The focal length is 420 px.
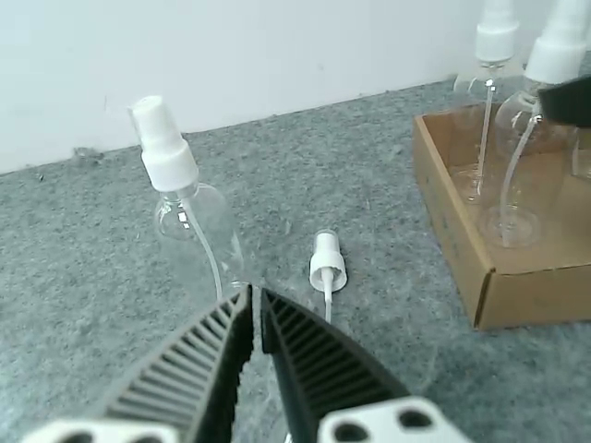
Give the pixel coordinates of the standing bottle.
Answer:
(185,202)

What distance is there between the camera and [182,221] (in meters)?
0.259

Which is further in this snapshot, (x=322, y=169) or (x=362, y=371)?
(x=322, y=169)

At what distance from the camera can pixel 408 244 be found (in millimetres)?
371

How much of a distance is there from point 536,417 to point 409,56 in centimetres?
46.9

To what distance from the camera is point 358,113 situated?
0.548m

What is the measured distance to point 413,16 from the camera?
1.732 ft

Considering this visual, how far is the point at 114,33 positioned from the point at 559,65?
0.494m

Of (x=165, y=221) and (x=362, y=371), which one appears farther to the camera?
(x=165, y=221)

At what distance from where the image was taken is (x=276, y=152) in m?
0.523

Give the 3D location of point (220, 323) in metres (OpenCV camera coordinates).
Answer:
(-0.019, 0.025, 0.108)

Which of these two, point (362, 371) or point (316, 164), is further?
point (316, 164)

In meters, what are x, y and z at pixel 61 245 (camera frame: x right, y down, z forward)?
(-0.247, 0.022, 0.446)

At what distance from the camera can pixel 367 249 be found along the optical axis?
0.375m

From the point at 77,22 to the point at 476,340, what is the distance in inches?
21.67

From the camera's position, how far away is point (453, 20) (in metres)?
0.533

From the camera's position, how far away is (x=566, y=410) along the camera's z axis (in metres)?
0.242
